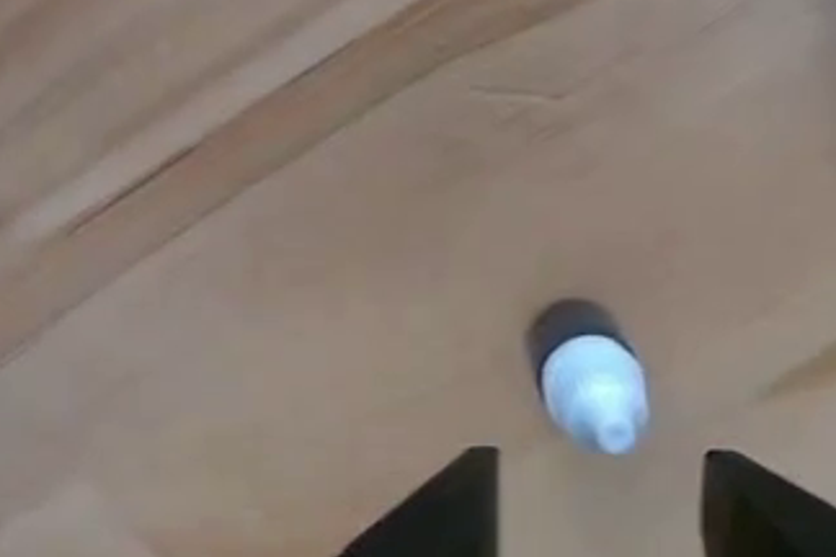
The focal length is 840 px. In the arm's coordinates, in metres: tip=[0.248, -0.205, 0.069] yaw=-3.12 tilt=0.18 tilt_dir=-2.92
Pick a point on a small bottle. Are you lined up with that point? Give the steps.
Small bottle: at (592, 377)
Where the gripper would land: (560, 395)
Error right in the picture ≈ 0.005 m
Error up in the picture ≈ 0.003 m
Picture right, in the arm's axes = (cos(yaw), sin(yaw)) = (cos(-3.12), sin(-3.12)) = (-1.000, -0.022)
Picture up, in the arm's axes = (-sin(yaw), cos(yaw)) = (0.022, -1.000)
Move = error right × picture right + error up × picture up = 0.005 × (-1.000, -0.022) + 0.003 × (0.022, -1.000) = (-0.005, -0.003) m
Target = tip + move = (0.248, -0.205) + (-0.005, -0.003) = (0.243, -0.208) m
Distance to move = √((-0.005)² + (-0.003)²) = 0.006 m
Lined up (within 0.02 m)? 0.006 < 0.02, so yes
